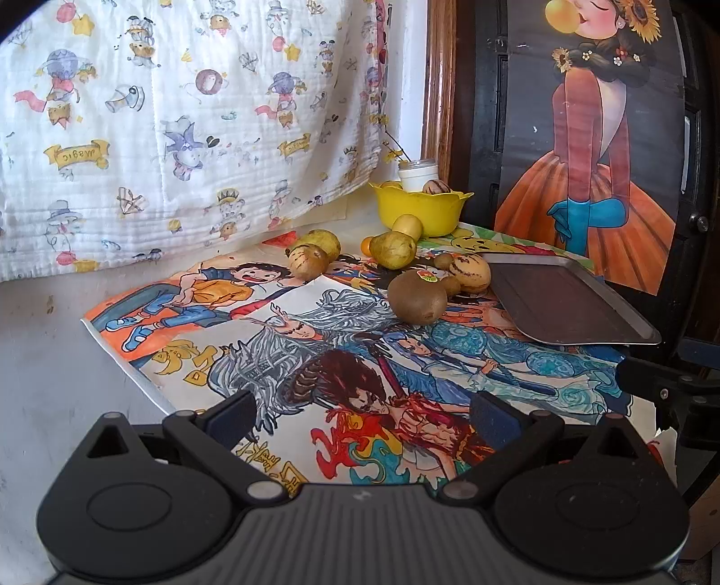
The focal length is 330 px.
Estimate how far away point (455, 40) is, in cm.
59.6
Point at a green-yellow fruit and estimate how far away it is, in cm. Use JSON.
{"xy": [393, 250], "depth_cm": 44.8}
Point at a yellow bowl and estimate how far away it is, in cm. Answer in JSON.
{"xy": [438, 212], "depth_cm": 60.9}
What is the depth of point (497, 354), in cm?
28.0
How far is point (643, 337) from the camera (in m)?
0.294
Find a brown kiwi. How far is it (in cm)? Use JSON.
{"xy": [418, 301], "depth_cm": 30.2}
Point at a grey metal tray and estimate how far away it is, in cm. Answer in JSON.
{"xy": [556, 303], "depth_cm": 38.5}
